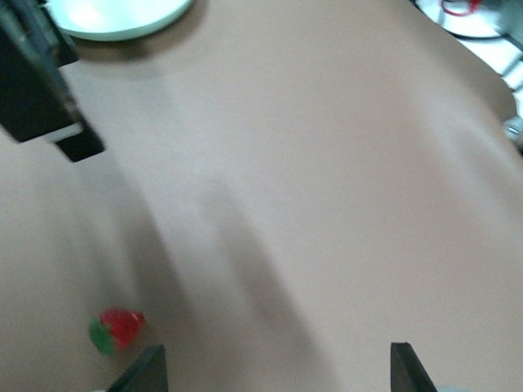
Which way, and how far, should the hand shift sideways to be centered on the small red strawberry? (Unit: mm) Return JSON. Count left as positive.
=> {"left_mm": 130}
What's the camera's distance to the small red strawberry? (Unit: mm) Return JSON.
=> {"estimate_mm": 283}
